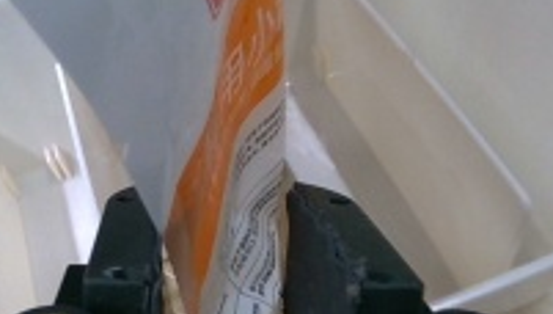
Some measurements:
Q: how far away is the spot at (482, 252) from the camera in this shot
[cm] Roughly is fine.
A: approx. 20 cm
Q: What is the distance between the camera and the spot at (400, 141)? [cm] Roughly is fine.
A: approx. 23 cm
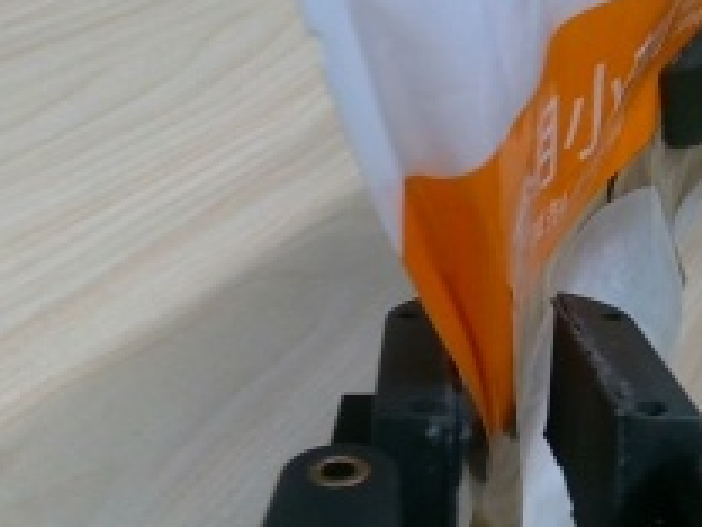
Q: how far away is the spot at (86, 342) from the camera in this shot
[cm] Roughly is fine.
A: approx. 21 cm
Q: What is the distance between the camera and the spot at (72, 339)? [cm] Roughly is fine.
A: approx. 21 cm
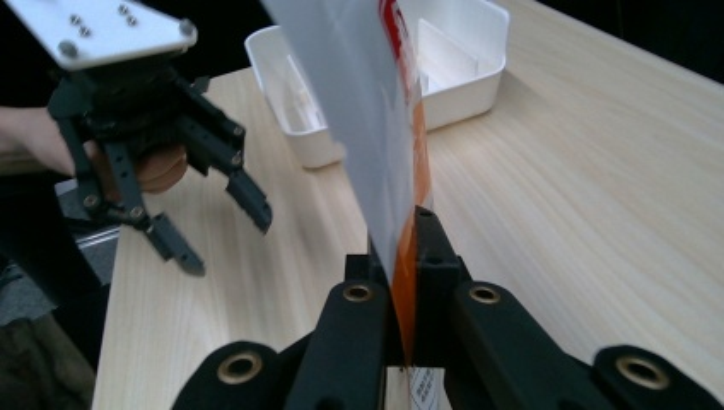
Q: how far away is the spot at (43, 137) from the camera in this shot
[cm] Roughly is fine.
A: approx. 24 cm
Q: What is the distance between the camera and the spot at (60, 369)? [cm] Roughly is fine.
A: approx. 33 cm
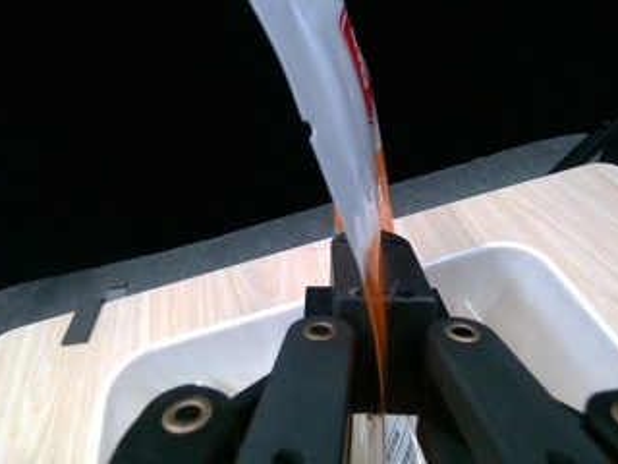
Q: how far away is the spot at (524, 260) from the camera in this shot
[cm] Roughly is fine.
A: approx. 22 cm
Q: What is the distance between the camera and the spot at (447, 358)? [cm] Roughly is fine.
A: approx. 6 cm
